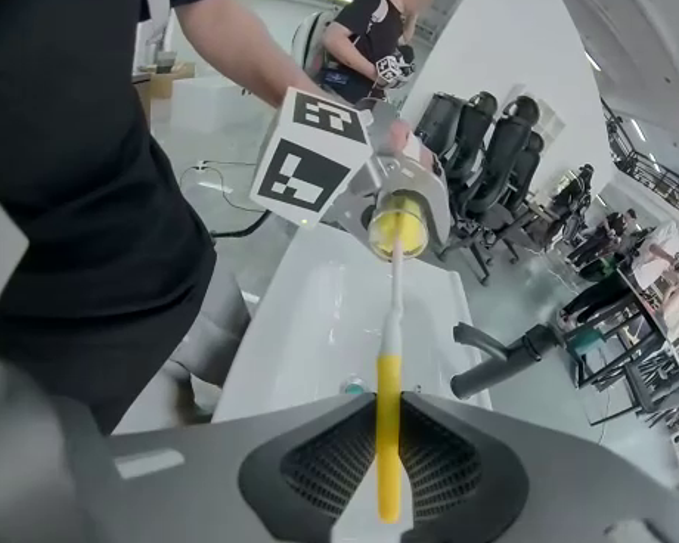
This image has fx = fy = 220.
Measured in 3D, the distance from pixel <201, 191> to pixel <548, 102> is one hundred seventy-one inches.
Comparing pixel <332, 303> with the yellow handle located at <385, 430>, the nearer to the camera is the yellow handle located at <385, 430>.
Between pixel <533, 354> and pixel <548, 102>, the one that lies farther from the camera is pixel <548, 102>.
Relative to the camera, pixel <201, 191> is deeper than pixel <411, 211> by fifty-five inches.
